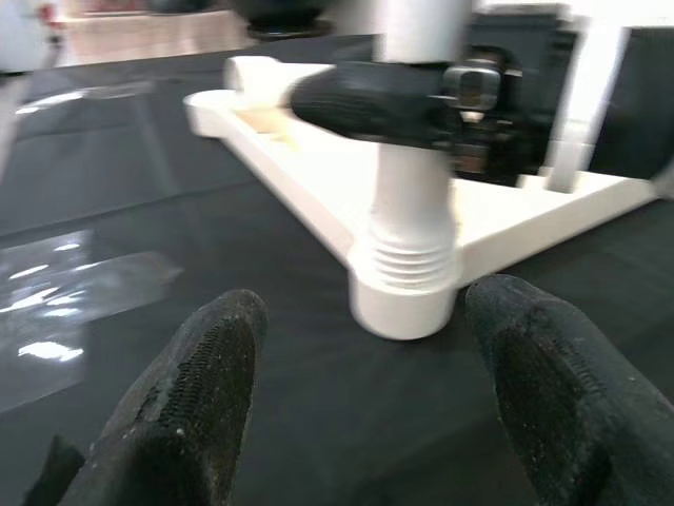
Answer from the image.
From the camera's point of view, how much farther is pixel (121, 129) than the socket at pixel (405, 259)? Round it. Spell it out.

thirty-one centimetres

